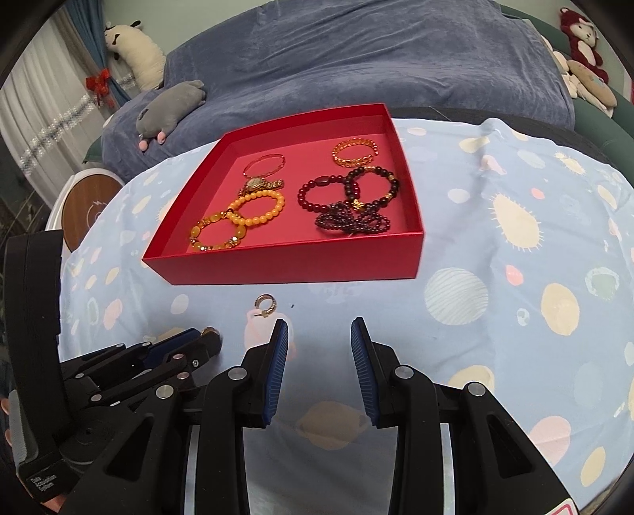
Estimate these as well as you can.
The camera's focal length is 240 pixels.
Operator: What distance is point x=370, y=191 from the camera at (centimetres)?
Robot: 23.7 cm
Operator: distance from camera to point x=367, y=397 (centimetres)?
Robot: 7.9 cm
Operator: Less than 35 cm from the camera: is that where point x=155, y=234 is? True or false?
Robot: True
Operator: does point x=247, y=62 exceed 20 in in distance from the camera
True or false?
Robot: True
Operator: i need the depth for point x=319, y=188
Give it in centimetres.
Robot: 25.8 cm
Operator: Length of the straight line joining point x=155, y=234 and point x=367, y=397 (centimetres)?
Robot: 23.9 cm
